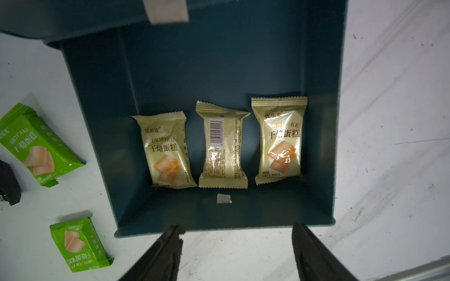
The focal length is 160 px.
For the tool to point directly at the open drawer at (x=318, y=97), does it move up or down in the camera picture? Answer: up
You're trying to reach the open drawer at (x=318, y=97). Move left or right? Answer: right
The open drawer at (x=318, y=97): still ahead of the fingertips after they advance 4.3 cm in the direction they face? Answer yes or no. Answer: yes
